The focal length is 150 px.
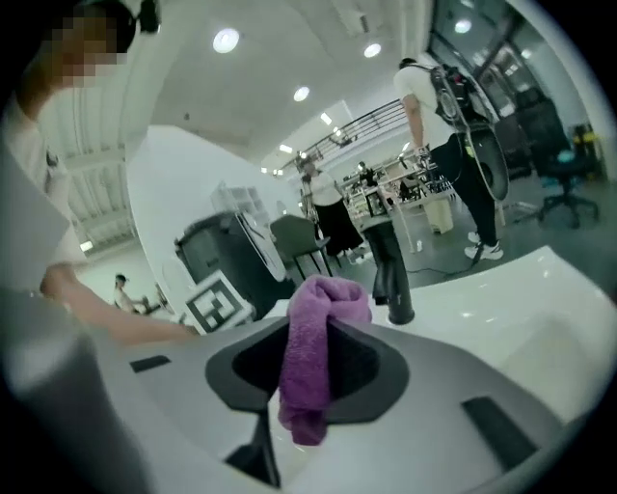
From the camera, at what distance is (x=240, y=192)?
94.11 inches

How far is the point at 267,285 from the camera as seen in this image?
1.125m

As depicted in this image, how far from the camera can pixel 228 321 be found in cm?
13.7

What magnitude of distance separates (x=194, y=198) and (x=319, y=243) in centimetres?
195.6

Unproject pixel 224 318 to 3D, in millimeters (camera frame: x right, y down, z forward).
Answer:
(-93, 83, 136)

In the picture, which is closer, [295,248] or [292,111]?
[295,248]

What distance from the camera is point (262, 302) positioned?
1.011m

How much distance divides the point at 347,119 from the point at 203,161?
484.0 centimetres

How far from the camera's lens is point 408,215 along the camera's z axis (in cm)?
226.7

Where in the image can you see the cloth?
(315,346)

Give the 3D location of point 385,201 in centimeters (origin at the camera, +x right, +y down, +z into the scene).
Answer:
(201.6, -112.9, 350.7)

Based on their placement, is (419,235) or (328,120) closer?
(419,235)

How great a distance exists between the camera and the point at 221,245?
0.901m

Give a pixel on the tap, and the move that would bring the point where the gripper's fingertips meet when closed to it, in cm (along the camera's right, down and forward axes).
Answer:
(393,270), offset (12.5, -1.6, 7.7)

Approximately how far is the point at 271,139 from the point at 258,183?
10.123ft

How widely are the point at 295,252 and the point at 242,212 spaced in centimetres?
58.8

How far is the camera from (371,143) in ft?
12.519

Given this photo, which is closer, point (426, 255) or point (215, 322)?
point (215, 322)

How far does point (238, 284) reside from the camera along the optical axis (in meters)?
0.918
